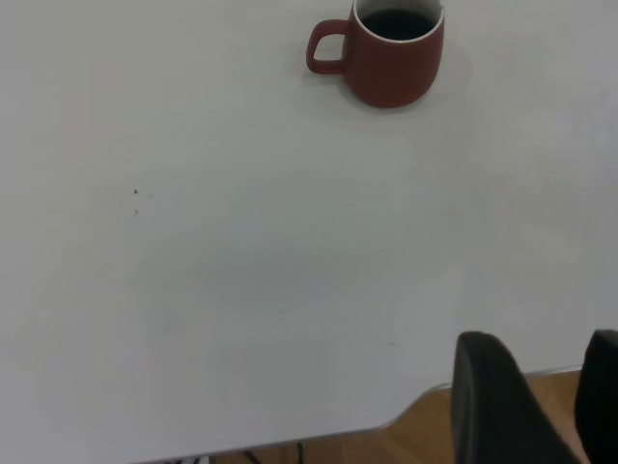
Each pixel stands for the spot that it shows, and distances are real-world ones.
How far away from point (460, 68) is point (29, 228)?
14.47 inches

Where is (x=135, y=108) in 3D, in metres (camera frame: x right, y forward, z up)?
(-0.147, 0.486, 0.107)

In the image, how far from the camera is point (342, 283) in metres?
0.425

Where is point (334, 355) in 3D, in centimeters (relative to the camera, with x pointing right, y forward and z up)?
(1.3, 40.4, -7.9)

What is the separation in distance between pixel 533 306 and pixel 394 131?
0.567 feet

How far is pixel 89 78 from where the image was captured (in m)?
0.497

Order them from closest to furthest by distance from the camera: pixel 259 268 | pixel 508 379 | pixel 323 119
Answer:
pixel 508 379 < pixel 259 268 < pixel 323 119

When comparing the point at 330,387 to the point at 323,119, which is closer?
the point at 330,387

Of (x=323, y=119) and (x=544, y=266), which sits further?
(x=323, y=119)

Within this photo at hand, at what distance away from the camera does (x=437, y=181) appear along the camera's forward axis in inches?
18.18

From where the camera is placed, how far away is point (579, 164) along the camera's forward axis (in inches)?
18.48

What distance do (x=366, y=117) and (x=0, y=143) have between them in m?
0.291

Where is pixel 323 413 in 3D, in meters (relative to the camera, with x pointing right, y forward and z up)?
(0.006, 0.388, -0.114)

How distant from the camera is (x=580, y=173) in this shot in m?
0.466

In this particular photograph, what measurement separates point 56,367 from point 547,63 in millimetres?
453

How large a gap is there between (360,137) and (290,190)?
75 millimetres

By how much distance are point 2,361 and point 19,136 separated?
7.11 inches

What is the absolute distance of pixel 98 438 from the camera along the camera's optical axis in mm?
379

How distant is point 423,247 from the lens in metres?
0.438

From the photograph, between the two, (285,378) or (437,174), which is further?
(437,174)

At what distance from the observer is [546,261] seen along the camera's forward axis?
17.09 inches

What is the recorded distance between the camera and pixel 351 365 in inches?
15.78

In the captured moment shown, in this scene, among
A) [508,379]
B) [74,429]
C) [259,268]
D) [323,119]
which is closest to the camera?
[508,379]
